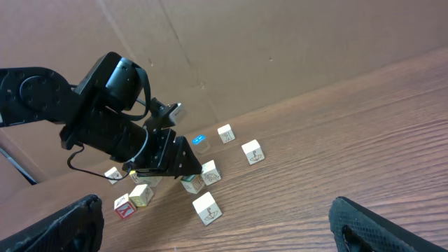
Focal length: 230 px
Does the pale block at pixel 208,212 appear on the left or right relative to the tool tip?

left

